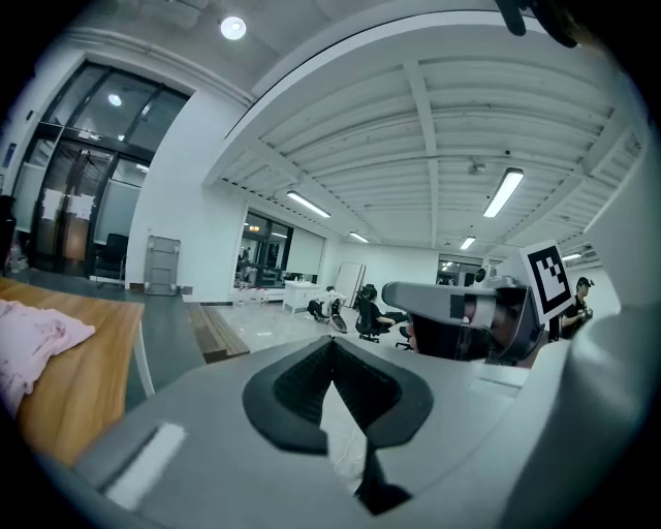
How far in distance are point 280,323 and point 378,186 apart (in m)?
3.305

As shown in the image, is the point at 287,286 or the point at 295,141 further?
the point at 287,286

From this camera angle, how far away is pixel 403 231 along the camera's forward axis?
14.224ft

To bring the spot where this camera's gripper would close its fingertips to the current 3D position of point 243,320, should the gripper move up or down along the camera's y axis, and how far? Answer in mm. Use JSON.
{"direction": "down", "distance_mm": 1142}

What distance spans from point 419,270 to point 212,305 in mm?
6281

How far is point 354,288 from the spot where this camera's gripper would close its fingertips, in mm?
6056

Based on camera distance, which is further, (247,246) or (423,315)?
(247,246)

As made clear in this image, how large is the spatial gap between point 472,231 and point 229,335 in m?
5.474

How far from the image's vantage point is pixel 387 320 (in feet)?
8.613

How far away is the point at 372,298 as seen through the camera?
2786 mm

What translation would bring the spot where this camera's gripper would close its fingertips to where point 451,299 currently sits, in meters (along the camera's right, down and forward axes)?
(0.100, -0.021, 0.004)

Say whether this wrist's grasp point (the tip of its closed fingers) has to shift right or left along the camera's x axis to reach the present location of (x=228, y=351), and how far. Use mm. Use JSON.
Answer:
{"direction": "left", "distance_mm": 1262}

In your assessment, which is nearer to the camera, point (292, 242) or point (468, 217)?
point (468, 217)

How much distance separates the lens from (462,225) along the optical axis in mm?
2892

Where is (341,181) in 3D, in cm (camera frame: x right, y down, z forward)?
(21.8, -138.2, 249.5)

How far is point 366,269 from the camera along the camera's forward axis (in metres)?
6.065

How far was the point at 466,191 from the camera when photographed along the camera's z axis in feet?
5.890

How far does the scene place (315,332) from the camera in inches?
123.69

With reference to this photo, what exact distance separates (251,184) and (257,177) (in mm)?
477

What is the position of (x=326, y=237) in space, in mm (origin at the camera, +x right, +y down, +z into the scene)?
(-71, -988, 6173)

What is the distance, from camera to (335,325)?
12.211 ft

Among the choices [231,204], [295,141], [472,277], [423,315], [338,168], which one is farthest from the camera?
[472,277]

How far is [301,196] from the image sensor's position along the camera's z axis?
8.847ft

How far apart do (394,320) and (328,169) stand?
9.310 ft

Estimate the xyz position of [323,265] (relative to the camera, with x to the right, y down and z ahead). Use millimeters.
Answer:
(-187, 125, 5957)

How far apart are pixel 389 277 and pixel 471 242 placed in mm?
3064

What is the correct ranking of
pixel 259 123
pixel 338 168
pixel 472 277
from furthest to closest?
pixel 472 277, pixel 338 168, pixel 259 123
